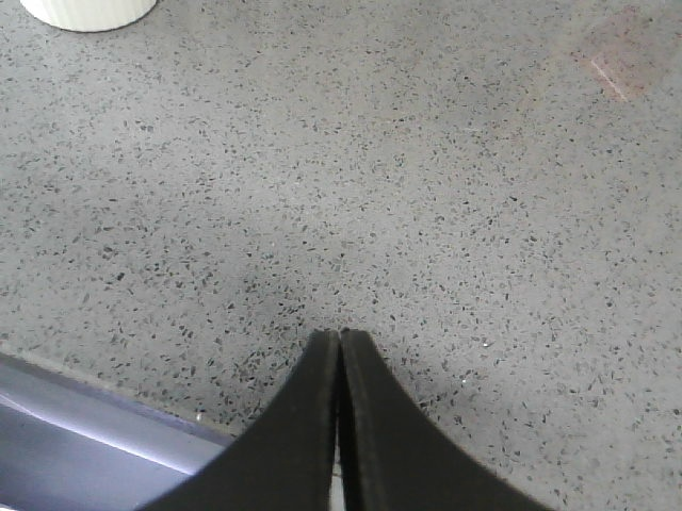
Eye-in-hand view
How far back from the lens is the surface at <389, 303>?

9.1 in.

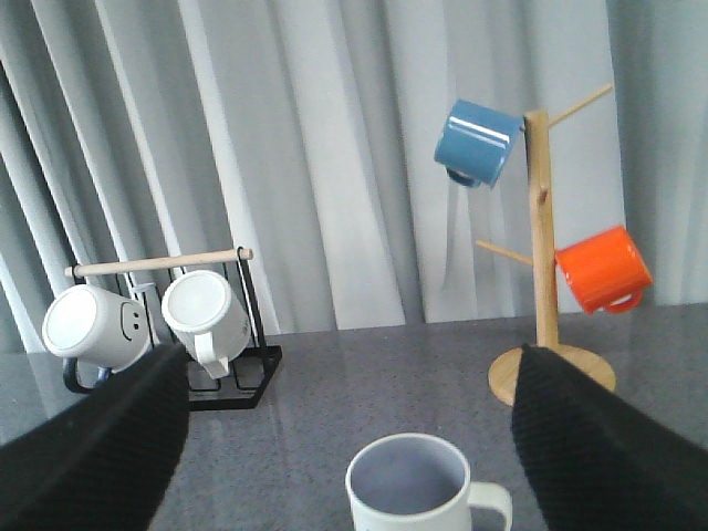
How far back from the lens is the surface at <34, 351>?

35.0 in.

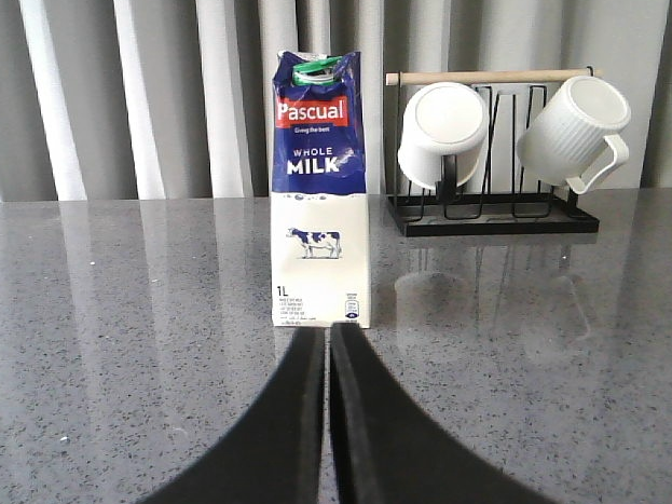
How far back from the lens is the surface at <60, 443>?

11.9 in.

